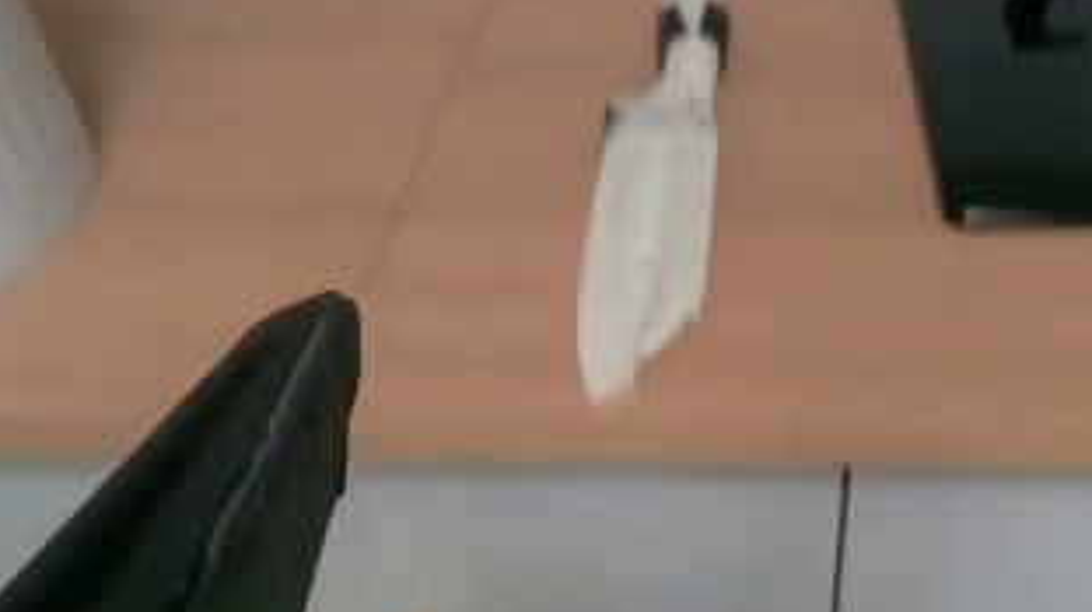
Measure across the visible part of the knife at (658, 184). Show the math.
Actual size ~ 4.0 cm
Opposite edges: (597, 176), (715, 193)
Apparent size = sqrt((715 - 597)**2 + (193 - 176)**2) = 119 px
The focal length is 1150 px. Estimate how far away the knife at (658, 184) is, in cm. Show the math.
Depth = focal length * actual size / apparent size = 1150 * 4.0 / 119 = 38.7 cm
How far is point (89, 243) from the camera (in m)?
0.38
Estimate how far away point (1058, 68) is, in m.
0.45
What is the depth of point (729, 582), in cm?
40.0
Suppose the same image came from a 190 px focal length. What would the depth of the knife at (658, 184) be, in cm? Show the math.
Depth = focal length * actual size / apparent size = 190 * 4.0 / 119 = 6.4 cm
